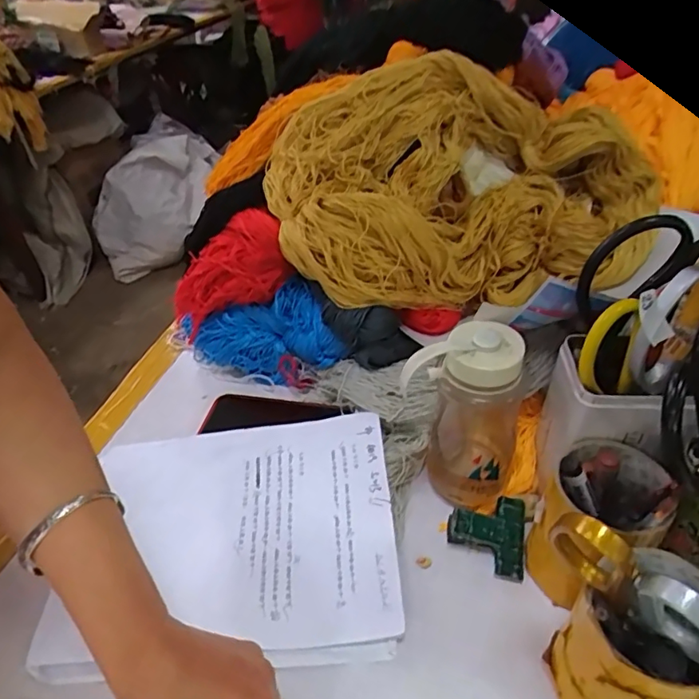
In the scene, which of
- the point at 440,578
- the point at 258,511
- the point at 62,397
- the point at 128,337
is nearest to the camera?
the point at 62,397

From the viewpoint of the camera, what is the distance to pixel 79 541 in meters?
0.314

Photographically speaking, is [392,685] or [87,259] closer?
[392,685]

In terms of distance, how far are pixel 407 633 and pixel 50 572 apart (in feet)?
0.885

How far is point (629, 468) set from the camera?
0.410m

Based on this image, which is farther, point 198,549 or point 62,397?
point 198,549

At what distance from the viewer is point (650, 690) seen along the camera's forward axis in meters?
0.291

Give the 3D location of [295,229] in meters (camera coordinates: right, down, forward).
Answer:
(-0.056, -0.125, 0.555)

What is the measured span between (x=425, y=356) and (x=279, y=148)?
319mm

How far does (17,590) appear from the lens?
46.3 centimetres

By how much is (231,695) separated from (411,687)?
0.496 ft

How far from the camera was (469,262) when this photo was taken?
0.579 metres

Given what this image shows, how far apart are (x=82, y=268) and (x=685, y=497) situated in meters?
2.203

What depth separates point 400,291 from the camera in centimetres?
54.5

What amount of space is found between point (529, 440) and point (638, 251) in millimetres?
218

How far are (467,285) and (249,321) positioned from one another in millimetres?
255

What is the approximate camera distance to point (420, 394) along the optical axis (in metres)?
0.524

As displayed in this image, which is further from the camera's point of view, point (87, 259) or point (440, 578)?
point (87, 259)

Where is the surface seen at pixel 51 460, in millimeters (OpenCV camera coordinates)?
(-180, 67, 322)

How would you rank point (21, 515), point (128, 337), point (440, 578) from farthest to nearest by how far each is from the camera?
point (128, 337) → point (440, 578) → point (21, 515)

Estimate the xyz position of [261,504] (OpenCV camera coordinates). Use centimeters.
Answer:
(-8.5, 15.0, 51.6)

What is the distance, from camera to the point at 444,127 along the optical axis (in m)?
0.568

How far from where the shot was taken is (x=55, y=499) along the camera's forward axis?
1.029ft
